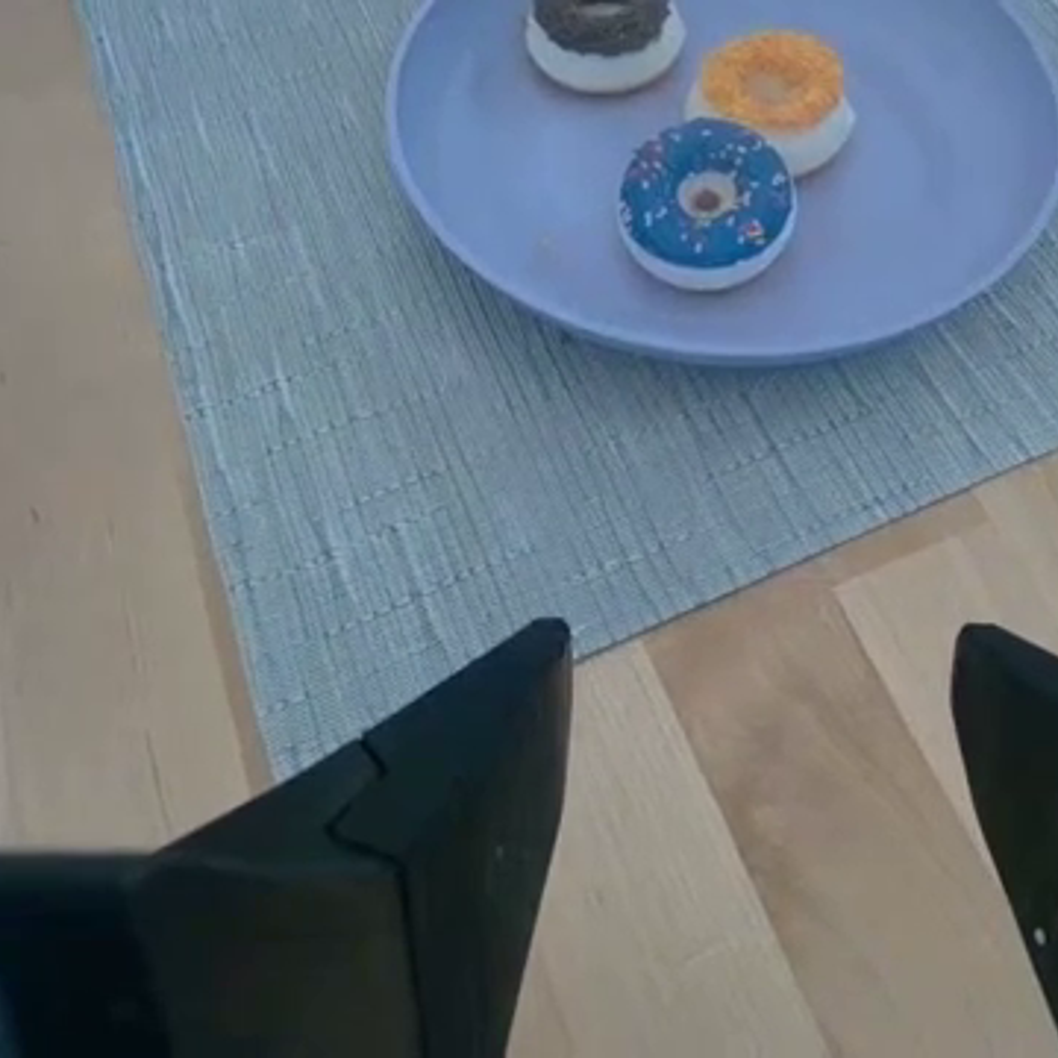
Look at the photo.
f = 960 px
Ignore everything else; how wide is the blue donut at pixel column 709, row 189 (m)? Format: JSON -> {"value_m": 0.047}
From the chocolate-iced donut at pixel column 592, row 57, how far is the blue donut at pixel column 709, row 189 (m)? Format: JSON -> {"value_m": 0.071}
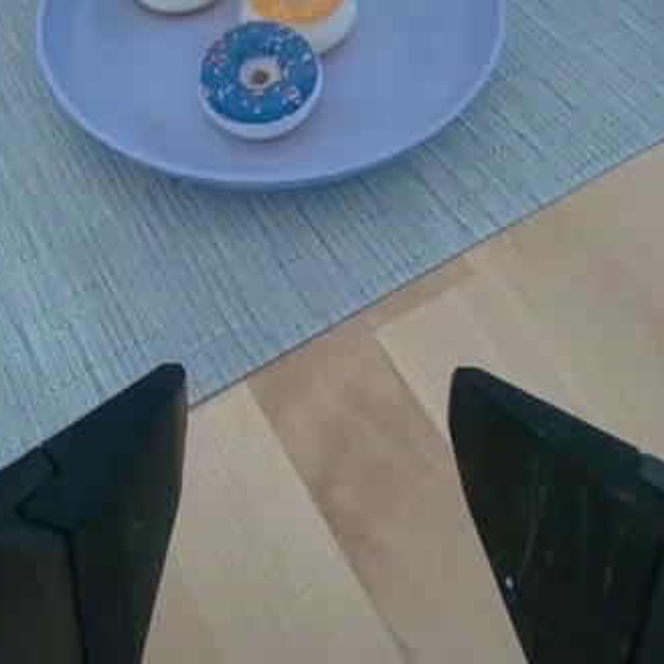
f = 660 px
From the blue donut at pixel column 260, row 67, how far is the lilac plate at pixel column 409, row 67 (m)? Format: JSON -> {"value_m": 0.069}
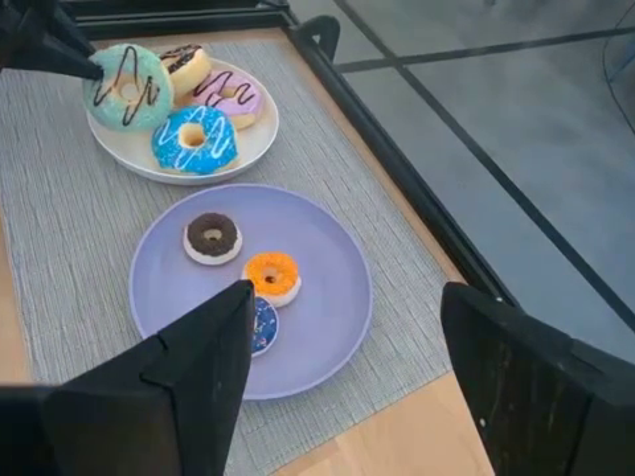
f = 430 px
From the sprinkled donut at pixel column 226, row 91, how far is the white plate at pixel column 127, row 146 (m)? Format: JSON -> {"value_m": 0.124}
